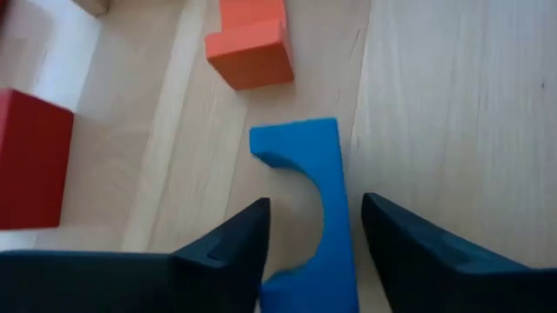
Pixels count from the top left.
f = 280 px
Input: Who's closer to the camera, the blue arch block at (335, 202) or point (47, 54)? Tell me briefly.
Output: Going with the blue arch block at (335, 202).
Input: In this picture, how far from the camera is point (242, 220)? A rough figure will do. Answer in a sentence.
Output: It's roughly 3 in from the lens.
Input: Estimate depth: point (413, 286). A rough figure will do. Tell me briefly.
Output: Roughly 3 in from the viewpoint.
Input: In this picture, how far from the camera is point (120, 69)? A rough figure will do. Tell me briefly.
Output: 6 in from the camera.
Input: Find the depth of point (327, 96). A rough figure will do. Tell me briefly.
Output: About 5 in.
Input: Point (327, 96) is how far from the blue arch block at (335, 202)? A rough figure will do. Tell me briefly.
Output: approx 2 in
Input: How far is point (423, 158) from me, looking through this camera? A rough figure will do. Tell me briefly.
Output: Roughly 4 in.
